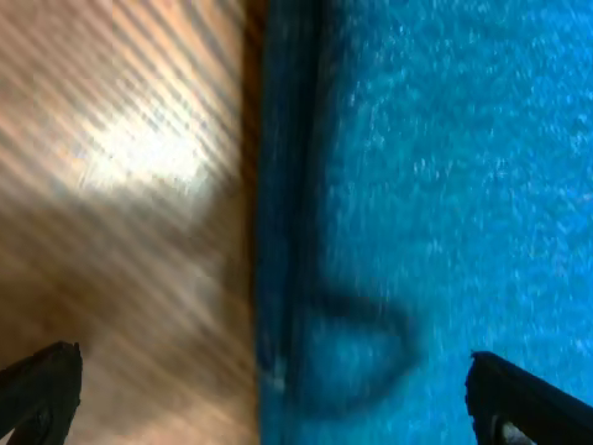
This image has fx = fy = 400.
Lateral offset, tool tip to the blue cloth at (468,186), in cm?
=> Right: 4.9 cm
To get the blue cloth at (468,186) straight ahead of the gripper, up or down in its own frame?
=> Up
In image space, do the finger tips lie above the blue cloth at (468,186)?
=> No
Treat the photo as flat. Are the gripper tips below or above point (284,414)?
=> Above
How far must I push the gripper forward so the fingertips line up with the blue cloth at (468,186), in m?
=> 0.021 m
